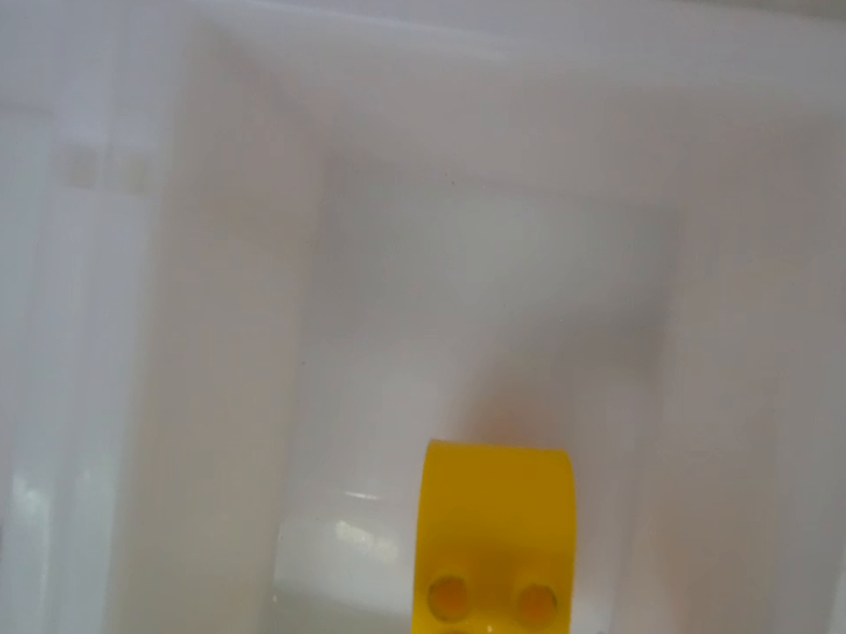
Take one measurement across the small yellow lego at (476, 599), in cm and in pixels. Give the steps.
Actual span ≈ 3.1 cm
Endpoints: (414, 595), (570, 605)
Span in the image = √((570 − 414)² + (605 − 595)²) = 156 px
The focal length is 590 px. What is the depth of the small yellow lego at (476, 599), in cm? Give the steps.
Depth = focal length × actual span / span in the image = 590 × 3.1 / 156 = 11.7 cm
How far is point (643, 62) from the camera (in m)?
0.087
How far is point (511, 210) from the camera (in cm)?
16.3
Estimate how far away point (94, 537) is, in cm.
9.5
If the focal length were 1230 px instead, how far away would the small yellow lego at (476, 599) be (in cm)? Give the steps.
Depth = focal length × actual span / span in the image = 1230 × 3.1 / 156 = 24.4 cm
